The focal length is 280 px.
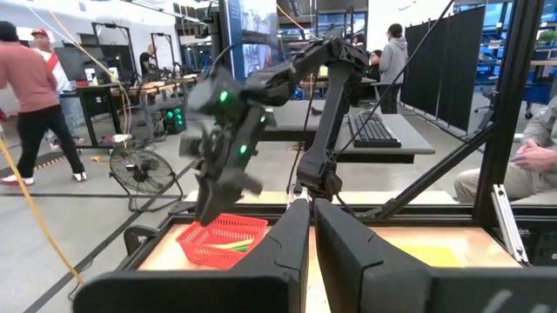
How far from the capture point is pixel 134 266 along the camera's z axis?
540 millimetres

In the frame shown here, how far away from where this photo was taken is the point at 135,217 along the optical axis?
7.576 ft

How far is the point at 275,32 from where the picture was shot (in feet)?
4.643

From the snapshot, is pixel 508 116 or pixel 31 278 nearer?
pixel 508 116

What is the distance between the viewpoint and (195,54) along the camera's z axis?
502.5 centimetres

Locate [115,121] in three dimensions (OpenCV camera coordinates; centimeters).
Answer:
(-234.7, -54.0, 396.8)

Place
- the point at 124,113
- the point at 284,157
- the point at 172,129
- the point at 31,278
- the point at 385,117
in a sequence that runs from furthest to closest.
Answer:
the point at 172,129 > the point at 124,113 > the point at 284,157 > the point at 31,278 > the point at 385,117

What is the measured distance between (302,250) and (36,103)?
11.399ft

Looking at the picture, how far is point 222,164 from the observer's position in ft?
1.438

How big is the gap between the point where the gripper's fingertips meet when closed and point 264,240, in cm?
4.1

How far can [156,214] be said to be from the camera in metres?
2.357

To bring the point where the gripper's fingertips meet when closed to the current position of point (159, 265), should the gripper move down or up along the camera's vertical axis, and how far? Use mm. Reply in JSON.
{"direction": "down", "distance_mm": 191}

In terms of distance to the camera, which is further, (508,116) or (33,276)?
(33,276)

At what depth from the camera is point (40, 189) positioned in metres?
2.920

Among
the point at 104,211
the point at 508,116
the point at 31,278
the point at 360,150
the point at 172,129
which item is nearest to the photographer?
the point at 508,116

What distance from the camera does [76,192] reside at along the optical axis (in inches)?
110.02

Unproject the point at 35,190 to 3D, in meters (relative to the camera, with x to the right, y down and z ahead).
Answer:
(-2.538, 0.327, 2.879)

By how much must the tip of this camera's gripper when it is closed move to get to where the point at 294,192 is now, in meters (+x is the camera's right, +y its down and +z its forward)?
(0.028, 0.071, 0.656)

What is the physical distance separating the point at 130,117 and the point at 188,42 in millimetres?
1840

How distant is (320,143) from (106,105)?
164.35 inches

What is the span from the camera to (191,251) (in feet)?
1.779

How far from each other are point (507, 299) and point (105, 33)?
532.0cm

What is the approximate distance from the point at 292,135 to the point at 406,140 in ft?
1.337

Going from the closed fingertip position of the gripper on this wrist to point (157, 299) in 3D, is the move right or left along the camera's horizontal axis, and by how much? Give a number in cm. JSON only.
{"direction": "left", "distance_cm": 2.6}

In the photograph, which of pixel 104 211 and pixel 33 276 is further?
pixel 104 211

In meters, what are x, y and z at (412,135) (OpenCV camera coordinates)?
(0.502, -0.092, 1.065)

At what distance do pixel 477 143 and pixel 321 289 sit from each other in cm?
42.8
